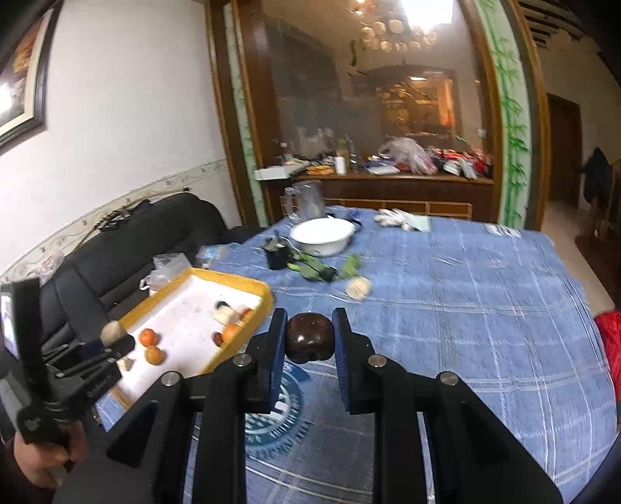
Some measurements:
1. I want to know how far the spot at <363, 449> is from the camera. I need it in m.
~0.186 m
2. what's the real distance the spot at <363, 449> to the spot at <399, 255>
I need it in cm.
~41.5 cm
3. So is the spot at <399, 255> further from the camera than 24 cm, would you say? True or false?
True
